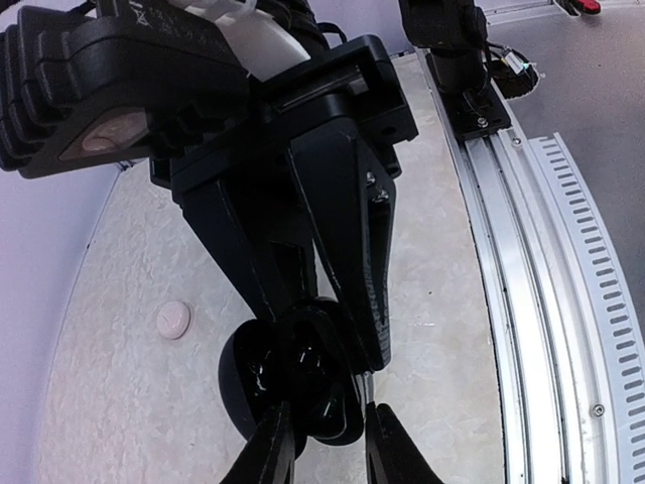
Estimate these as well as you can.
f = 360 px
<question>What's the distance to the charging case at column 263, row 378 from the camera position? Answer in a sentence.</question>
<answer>It's 0.099 m away.</answer>
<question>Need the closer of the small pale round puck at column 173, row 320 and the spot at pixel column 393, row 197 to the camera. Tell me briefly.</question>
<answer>The spot at pixel column 393, row 197, I think.</answer>
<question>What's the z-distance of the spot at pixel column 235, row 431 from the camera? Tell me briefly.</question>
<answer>Estimated at 0.307 m.</answer>
